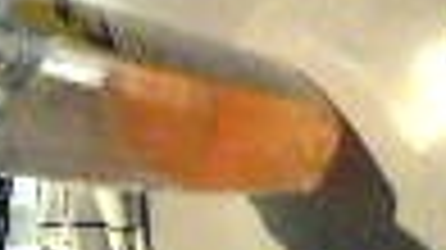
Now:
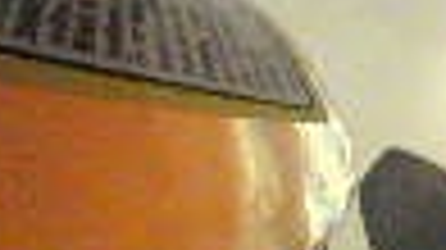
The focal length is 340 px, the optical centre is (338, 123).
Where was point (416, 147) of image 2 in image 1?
hidden
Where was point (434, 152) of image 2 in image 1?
hidden
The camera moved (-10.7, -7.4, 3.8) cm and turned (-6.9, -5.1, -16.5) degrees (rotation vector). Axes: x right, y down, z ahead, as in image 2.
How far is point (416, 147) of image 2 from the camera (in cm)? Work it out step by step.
In image 1: hidden, so can't triangulate
Estimated depth: about 16.0 cm
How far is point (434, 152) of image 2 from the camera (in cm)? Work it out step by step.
In image 1: hidden, so can't triangulate
Estimated depth: about 15.5 cm
